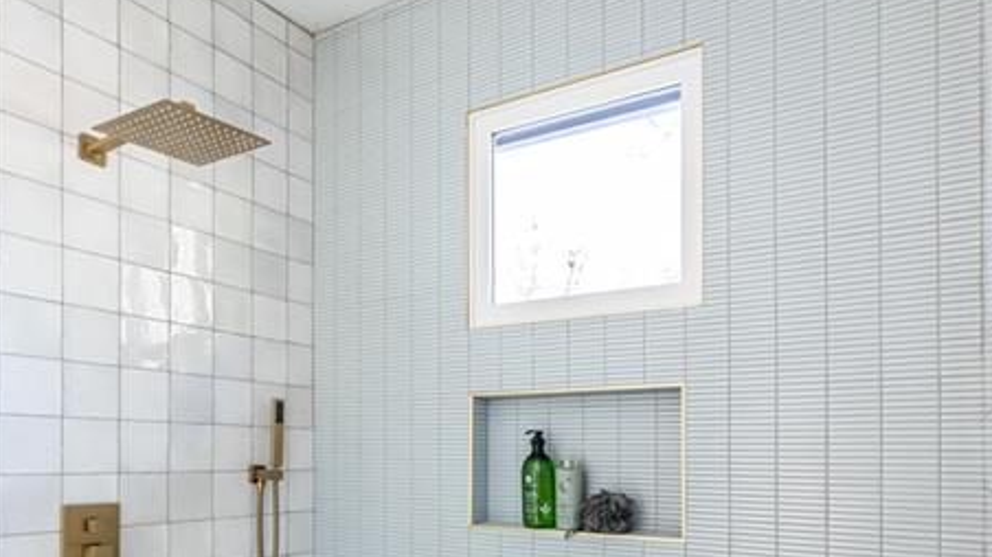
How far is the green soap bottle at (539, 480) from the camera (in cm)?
202.9
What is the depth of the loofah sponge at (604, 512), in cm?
192.3
